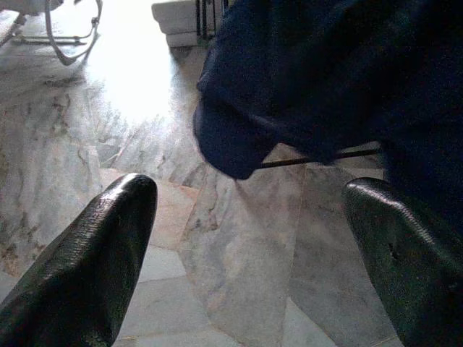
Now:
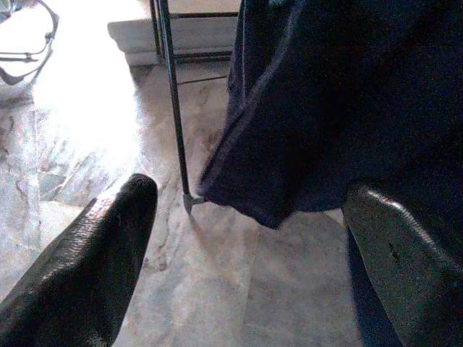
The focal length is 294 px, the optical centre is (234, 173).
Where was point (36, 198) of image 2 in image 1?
[96, 165]
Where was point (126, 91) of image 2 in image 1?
[166, 71]
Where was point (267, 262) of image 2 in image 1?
[311, 225]
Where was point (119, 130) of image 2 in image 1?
[165, 106]
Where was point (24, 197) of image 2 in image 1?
[86, 165]
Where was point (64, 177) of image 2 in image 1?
[118, 147]
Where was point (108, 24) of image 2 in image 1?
[153, 5]
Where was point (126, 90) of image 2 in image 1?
[166, 69]
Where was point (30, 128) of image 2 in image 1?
[85, 104]
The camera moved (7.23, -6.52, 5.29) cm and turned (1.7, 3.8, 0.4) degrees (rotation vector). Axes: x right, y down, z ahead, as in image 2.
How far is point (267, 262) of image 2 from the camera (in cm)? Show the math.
Match in image 1: (311, 225)
Lens distortion: small
With the camera's turn undone = (311, 225) rotated by (-1.7, -3.8, -0.4) degrees = (291, 233)
Disparity in y = 233 - 262 = -29 px
Pixels from centre = 233 - 173 = 60 px
Depth = (focal length * move down - pixels from centre * move ahead) / disparity = (294 * (-6.52) - 60 * 5.29) / (-29) = (-1916.88 - 317.4) / (-29) = -2234.28 / (-29) = 77.0 cm
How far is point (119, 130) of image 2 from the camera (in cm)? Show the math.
Match in image 1: (165, 106)
Lens distortion: small
With the camera's turn undone = (165, 106) rotated by (-1.7, -3.8, -0.4) degrees = (144, 115)
Disparity in x = 144 - 119 = 25 px
Pixels from centre = 144 - 234 = -90 px
Depth = (focal length * move right - pixels from centre * move ahead) / disparity = (294 * 7.23 - (-90) * 5.29) / 25 = (2125.62 - (-476.1)) / 25 = 2601.72 / 25 = 104.1 cm
